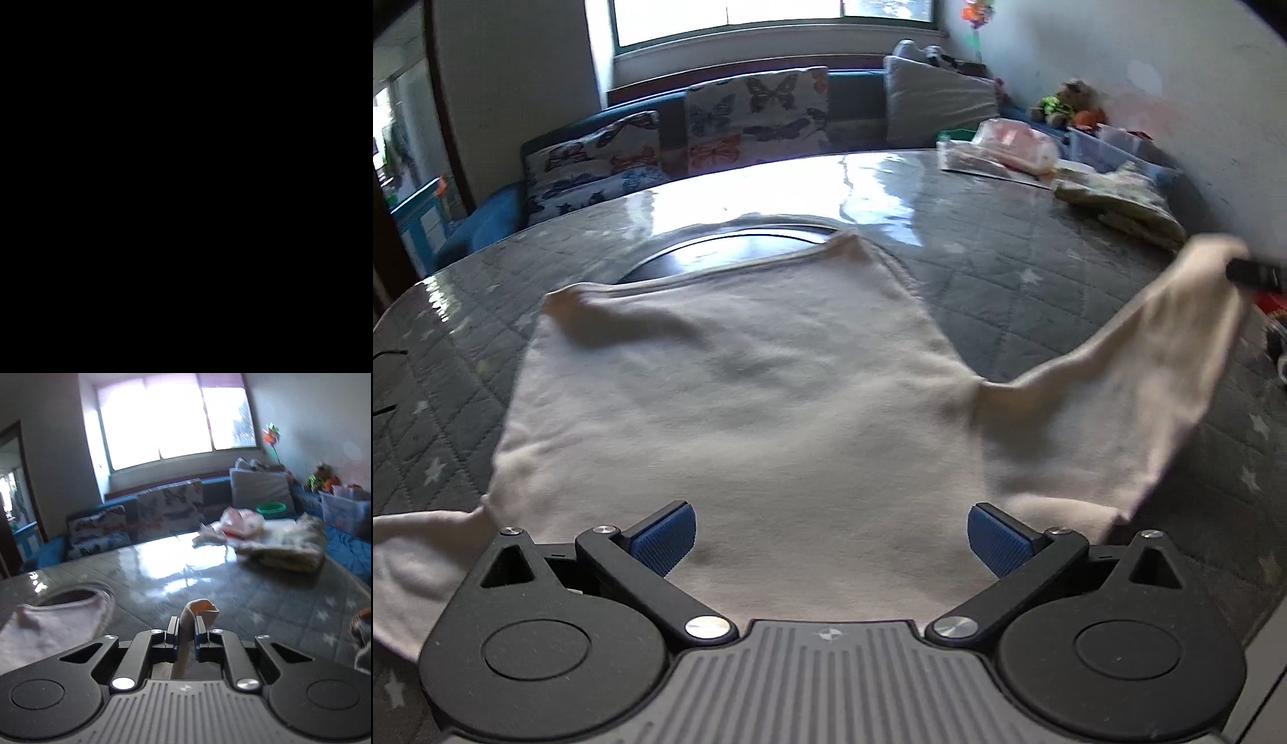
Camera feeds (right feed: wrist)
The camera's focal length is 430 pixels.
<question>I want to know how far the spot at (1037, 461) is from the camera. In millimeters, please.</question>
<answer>193 millimeters.</answer>
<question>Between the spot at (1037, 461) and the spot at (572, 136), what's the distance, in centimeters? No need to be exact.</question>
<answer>198 centimeters.</answer>
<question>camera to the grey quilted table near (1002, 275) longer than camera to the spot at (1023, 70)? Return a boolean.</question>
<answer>False</answer>
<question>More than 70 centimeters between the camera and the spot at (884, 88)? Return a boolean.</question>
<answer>True</answer>
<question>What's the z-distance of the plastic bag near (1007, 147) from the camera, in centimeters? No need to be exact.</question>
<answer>50 centimeters.</answer>
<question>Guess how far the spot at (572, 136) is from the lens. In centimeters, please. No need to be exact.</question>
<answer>127 centimeters.</answer>
